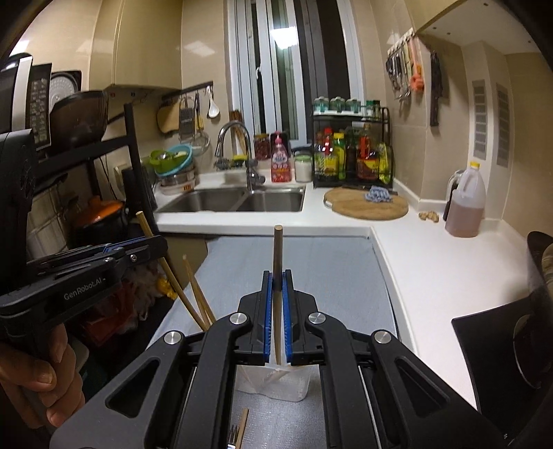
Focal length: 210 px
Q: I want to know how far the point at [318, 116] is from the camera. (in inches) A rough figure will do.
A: 36 inches
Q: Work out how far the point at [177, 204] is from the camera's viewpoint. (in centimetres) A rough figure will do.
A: 106 centimetres
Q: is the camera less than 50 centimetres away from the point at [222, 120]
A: no
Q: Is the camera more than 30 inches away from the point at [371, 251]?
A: no
